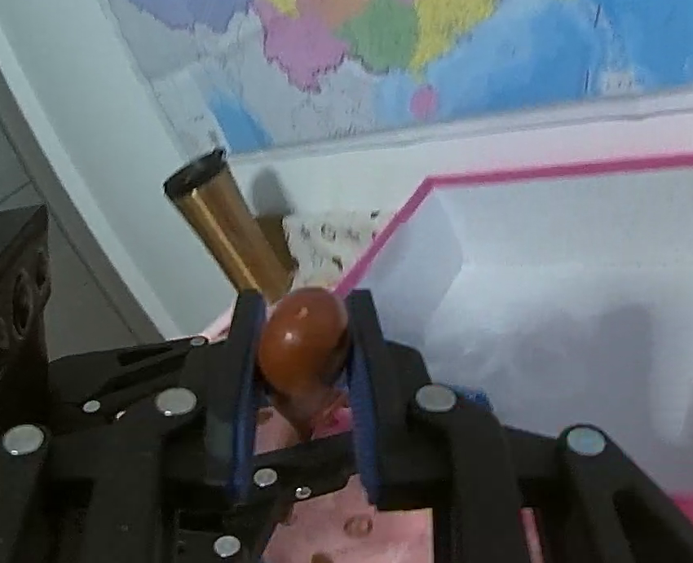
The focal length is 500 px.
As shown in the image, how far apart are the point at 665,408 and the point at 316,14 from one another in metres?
0.448

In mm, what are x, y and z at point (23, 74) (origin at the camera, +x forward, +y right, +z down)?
(1130, -928, -556)

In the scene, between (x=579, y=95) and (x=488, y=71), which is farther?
(x=488, y=71)

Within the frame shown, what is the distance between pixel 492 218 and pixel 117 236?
49.72 inches

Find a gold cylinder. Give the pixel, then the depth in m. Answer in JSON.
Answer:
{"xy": [231, 230], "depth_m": 0.568}

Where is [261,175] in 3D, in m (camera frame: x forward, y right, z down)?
(0.688, -0.120, -0.148)

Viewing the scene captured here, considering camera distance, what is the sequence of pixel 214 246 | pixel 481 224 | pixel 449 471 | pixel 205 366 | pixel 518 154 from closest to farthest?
pixel 449 471, pixel 205 366, pixel 518 154, pixel 481 224, pixel 214 246

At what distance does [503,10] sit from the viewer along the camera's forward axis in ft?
1.068

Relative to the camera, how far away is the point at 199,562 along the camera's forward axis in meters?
0.113

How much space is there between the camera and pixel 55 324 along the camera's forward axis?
1317mm

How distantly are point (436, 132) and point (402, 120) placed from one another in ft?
0.125

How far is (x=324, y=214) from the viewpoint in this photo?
62.5 centimetres

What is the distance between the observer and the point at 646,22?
0.265 metres

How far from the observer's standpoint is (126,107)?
0.825 meters

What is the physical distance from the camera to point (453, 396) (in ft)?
0.281

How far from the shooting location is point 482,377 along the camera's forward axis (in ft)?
1.251

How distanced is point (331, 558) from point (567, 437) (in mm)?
292
